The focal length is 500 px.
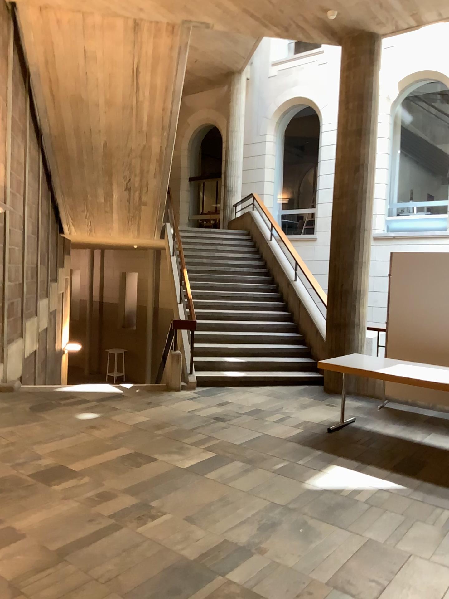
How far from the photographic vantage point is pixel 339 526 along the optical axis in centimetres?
316

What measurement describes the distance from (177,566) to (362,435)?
2.71 metres

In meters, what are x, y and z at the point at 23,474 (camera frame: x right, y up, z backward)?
(-1.49, -1.35, -3.72)

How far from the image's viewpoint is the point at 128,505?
334cm

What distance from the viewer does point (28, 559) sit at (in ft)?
8.88

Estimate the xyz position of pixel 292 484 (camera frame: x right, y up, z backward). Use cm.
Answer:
(52, -144, -376)

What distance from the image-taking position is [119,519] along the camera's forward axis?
3150 millimetres

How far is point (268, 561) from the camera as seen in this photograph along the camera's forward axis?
275 cm

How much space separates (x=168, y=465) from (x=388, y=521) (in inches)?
67.1

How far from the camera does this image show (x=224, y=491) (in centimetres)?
359

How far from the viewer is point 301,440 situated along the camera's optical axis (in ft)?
15.4

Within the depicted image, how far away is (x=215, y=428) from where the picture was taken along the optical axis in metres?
4.96

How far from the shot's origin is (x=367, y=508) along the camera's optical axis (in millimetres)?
3424

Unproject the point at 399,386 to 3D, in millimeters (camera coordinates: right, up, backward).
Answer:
(1633, -862, -4629)
